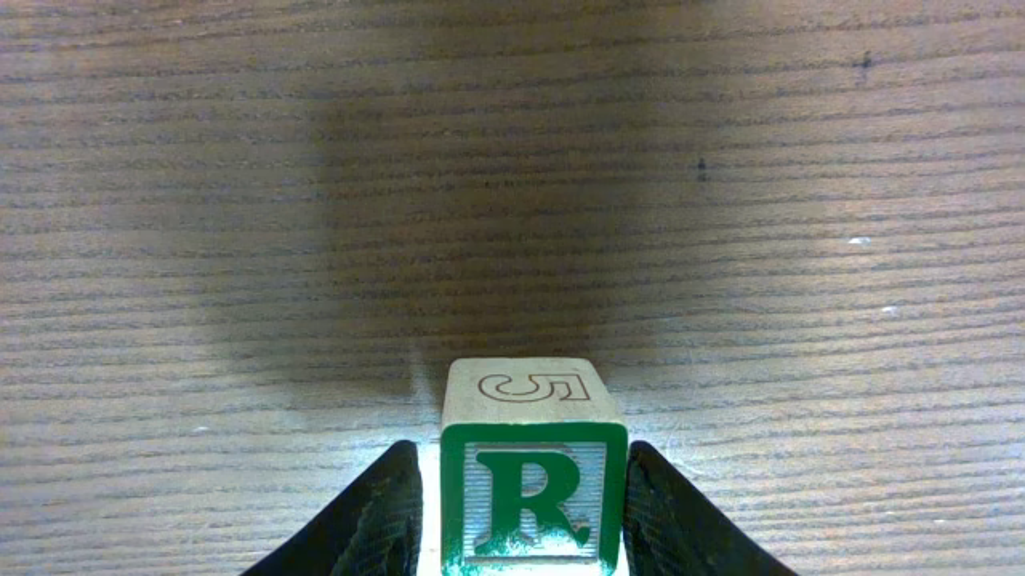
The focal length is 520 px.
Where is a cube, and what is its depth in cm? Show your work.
Location: (532, 418)
Endpoints: (441, 467), (623, 467)
Size in pixels = 623 − 441 = 182 px
Physical size ≈ 2.9 cm
Distance from the camera = focal length × physical size ÷ size in pixels = 520 × 2.9 ÷ 182 = 8.3 cm
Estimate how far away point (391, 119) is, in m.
0.099
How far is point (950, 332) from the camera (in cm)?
11.7
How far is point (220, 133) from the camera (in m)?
0.098
